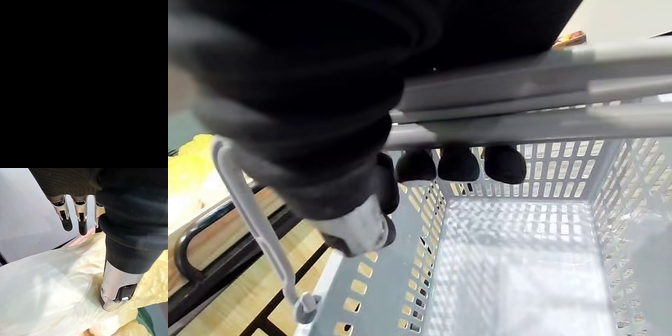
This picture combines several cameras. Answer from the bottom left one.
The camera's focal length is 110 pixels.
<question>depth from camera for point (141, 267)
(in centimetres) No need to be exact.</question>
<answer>Roughly 7 cm.</answer>
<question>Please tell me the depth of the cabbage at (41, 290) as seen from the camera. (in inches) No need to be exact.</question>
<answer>The cabbage at (41, 290) sits about 5 in away.</answer>
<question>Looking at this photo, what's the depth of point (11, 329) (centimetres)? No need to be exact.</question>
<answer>Point (11, 329) sits about 10 cm away.</answer>
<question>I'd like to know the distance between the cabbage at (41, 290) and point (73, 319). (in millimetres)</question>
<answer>About 46 mm.</answer>
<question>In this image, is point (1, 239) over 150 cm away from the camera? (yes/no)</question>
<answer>no</answer>
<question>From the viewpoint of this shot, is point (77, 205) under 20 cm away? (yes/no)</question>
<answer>yes</answer>
